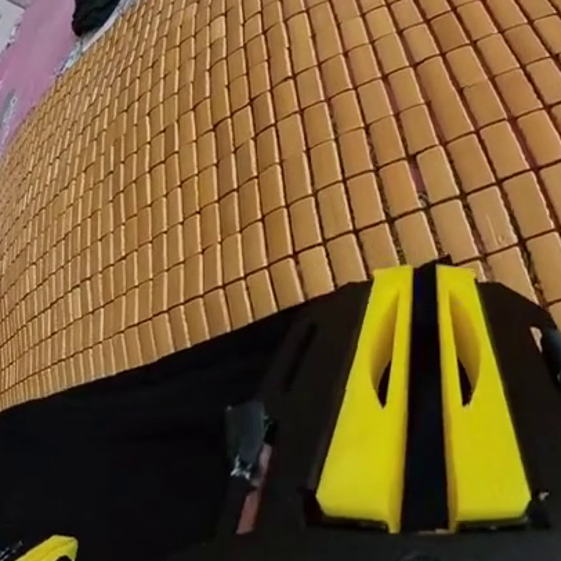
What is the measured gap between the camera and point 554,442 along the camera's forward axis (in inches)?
2.13

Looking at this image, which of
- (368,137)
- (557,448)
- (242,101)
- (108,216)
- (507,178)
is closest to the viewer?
(557,448)

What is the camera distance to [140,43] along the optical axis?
0.570 meters

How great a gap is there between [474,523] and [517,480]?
1.1cm

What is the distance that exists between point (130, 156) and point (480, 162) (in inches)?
17.36

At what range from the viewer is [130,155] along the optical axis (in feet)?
1.665

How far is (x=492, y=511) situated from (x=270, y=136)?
0.352 m

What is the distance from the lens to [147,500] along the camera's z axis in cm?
38.9

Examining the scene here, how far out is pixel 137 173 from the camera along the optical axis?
48.5 centimetres

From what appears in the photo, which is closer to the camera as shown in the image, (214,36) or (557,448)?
(557,448)

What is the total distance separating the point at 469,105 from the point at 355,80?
0.355 feet

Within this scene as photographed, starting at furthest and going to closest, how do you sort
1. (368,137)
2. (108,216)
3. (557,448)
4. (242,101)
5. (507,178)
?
(108,216) > (242,101) > (368,137) > (507,178) > (557,448)

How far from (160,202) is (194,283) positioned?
12.2cm

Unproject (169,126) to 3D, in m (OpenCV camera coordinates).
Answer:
(-0.145, -0.181, 0.461)

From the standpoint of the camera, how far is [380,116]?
28.9cm

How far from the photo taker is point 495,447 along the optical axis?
5.8cm

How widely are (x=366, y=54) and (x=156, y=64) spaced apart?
34.4cm

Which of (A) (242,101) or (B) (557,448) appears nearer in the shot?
(B) (557,448)

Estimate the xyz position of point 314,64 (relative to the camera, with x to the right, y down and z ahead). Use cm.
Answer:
(2.0, -20.4, 34.0)

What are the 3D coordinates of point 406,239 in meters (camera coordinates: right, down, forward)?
(0.086, -0.029, 0.258)

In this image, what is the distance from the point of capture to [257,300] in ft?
1.076

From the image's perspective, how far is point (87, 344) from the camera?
1.627 feet
